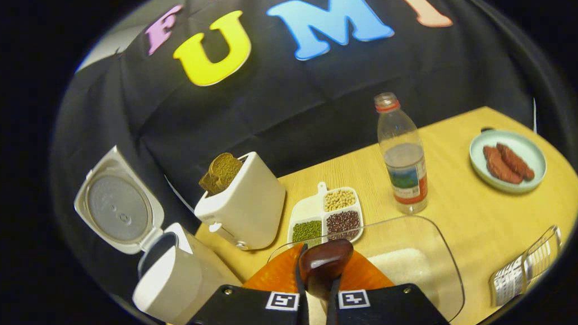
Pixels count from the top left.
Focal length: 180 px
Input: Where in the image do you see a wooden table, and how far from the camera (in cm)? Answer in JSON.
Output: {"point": [461, 203], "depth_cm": 19.6}
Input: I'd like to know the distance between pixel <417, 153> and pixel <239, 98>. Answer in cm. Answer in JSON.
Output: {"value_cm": 56.2}
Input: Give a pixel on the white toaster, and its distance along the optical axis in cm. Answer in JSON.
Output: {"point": [245, 209], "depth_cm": 33.4}
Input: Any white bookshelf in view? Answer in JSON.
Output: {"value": false}
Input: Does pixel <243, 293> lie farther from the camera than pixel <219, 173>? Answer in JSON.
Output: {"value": false}
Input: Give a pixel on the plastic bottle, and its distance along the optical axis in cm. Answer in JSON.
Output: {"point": [403, 156], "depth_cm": 19.8}
